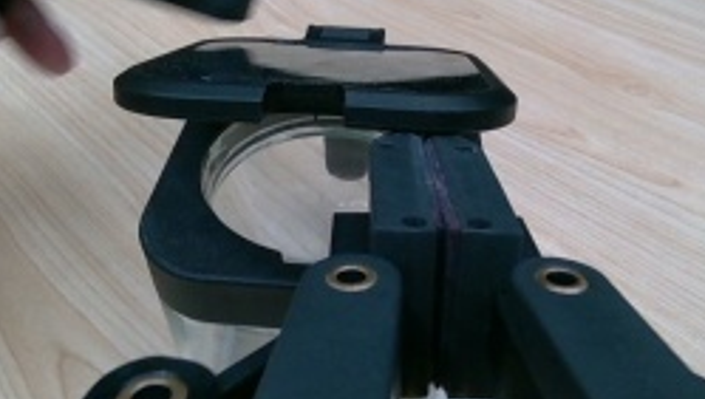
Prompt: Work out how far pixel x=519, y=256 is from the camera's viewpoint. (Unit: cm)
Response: 8.0

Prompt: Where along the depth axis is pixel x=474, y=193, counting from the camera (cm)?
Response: 8.8

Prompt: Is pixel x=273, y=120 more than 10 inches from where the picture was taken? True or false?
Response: False.

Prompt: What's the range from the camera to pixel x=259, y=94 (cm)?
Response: 12.4

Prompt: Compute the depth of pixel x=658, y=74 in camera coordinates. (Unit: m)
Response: 0.320

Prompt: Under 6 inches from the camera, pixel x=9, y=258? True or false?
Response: False.

